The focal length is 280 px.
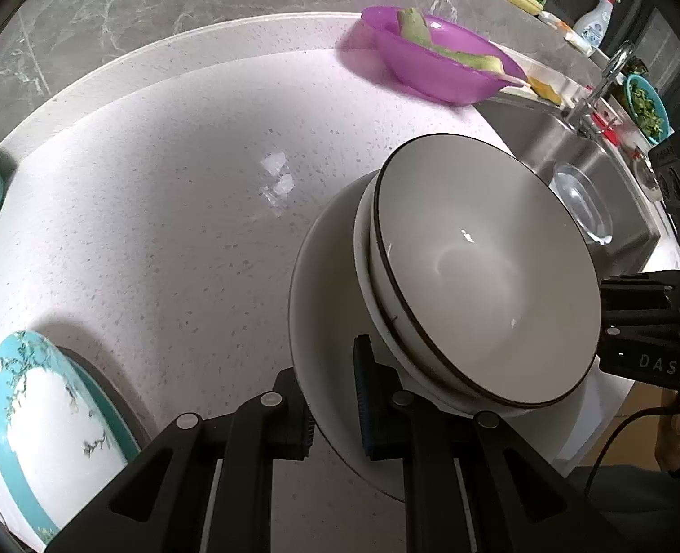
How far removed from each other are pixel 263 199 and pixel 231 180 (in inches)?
1.55

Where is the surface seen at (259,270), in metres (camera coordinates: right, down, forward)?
(-0.060, -0.004, 0.199)

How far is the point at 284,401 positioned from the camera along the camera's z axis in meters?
0.088

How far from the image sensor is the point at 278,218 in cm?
21.8

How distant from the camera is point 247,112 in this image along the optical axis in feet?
0.872

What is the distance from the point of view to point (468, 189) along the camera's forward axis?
0.165m

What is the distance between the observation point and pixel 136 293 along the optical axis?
0.176 meters

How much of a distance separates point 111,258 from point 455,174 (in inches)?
11.06

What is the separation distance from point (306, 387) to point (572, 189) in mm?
1147

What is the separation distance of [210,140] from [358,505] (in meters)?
0.351

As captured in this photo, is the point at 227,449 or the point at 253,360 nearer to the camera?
the point at 227,449

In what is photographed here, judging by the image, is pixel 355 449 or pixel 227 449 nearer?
pixel 227 449

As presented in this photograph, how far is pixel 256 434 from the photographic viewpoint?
7.1 cm

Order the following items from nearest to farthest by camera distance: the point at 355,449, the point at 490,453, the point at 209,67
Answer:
the point at 490,453 < the point at 355,449 < the point at 209,67

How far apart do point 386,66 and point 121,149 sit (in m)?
0.394

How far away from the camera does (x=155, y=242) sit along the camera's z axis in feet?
0.635

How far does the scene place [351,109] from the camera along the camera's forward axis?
0.294 metres

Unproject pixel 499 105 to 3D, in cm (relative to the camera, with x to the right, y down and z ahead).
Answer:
(40.6, -44.1, 52.3)

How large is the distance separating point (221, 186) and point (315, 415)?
0.682ft

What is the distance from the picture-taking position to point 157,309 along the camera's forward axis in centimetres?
17.5

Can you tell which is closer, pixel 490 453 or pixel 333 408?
pixel 490 453

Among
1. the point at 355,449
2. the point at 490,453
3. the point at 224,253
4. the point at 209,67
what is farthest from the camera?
the point at 209,67

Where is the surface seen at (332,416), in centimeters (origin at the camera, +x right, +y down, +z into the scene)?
(-0.3, 5.3, 9.6)
